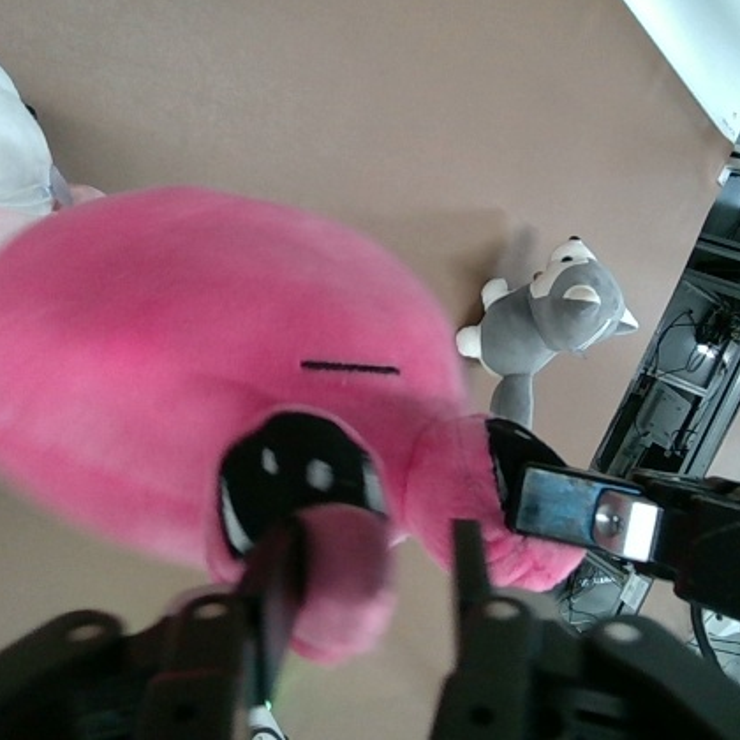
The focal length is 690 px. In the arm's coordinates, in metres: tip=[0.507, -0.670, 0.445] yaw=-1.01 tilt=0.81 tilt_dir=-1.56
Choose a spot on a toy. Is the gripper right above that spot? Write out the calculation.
Toy: at (187, 365)
Spot straight below the gripper: (374, 582)
Gap right in the picture ≈ 0.005 m (measured parallel to the ground, though from here the point appears left of the landing spot)
Gap up in the picture ≈ 0.013 m
Picture right, in the arm's axes = (cos(yaw), sin(yaw)) = (cos(-1.01), sin(-1.01)) = (0.532, -0.847)
Picture up, in the arm's axes = (-sin(yaw), cos(yaw)) = (0.847, 0.532)
Move = gap right × picture right + gap up × picture up = 0.005 × (0.532, -0.847) + 0.013 × (0.847, 0.532) = (0.014, 0.003) m
Goal = tip + move = (0.507, -0.670) + (0.014, 0.003) = (0.521, -0.667) m
Distance to move = √(0.014² + 0.003²) = 0.014 m
Lined up (within 0.02 m)? 0.014 < 0.02, so yes
